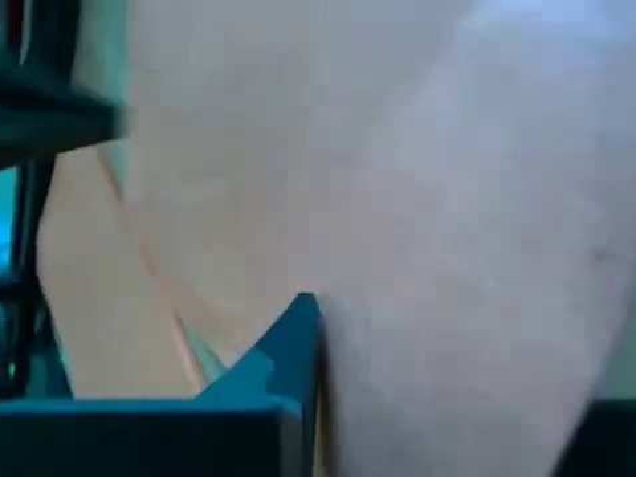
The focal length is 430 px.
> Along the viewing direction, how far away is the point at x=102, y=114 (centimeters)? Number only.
17.3
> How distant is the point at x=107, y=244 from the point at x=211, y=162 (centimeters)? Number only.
14.4
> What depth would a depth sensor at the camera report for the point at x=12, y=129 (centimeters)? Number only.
15.4
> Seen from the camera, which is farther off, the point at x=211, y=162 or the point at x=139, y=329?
point at x=139, y=329
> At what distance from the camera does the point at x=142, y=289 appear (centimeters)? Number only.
23.9
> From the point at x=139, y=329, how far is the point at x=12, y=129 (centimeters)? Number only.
13.4
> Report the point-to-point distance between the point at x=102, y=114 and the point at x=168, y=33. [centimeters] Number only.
4.8
